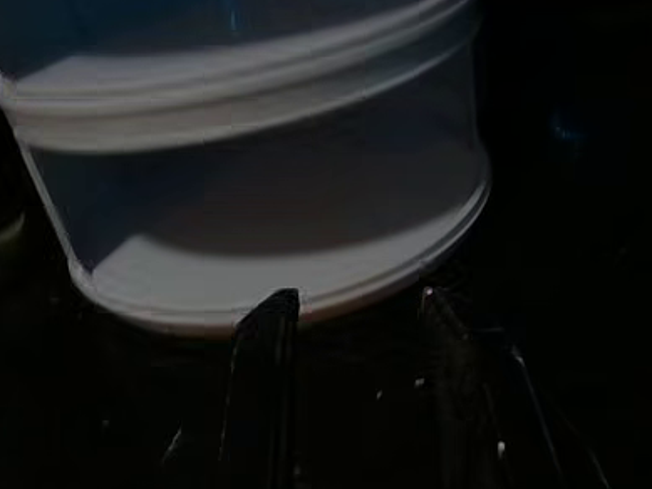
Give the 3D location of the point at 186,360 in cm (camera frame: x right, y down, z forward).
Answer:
(-6.0, 5.0, 29.1)

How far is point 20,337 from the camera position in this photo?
32.8 centimetres

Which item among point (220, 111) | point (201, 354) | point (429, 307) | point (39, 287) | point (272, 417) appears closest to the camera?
point (272, 417)

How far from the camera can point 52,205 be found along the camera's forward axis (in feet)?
1.030

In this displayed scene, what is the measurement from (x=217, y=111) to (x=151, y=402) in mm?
122

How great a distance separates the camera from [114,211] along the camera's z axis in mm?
344

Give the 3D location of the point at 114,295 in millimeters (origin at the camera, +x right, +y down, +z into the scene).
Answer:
(-101, 24, 320)

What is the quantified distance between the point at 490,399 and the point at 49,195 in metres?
0.281

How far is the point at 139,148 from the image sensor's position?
247 mm

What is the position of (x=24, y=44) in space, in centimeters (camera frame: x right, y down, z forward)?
(-13.1, -8.7, 28.7)

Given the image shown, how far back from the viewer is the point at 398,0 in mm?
260

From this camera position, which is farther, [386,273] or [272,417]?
[386,273]

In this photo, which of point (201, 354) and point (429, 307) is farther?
point (201, 354)

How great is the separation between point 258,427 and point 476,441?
0.024 meters

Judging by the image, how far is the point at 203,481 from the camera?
0.219 ft

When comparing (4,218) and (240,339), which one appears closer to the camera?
(240,339)

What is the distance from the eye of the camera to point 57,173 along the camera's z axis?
0.313m

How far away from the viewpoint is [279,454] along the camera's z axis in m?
0.071

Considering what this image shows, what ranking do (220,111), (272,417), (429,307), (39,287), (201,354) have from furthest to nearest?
(39,287), (201,354), (220,111), (429,307), (272,417)

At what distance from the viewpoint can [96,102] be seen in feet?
0.825

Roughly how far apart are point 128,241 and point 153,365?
0.076 m

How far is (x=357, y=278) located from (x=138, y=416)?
0.105 metres

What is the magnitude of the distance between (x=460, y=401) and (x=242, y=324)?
30mm
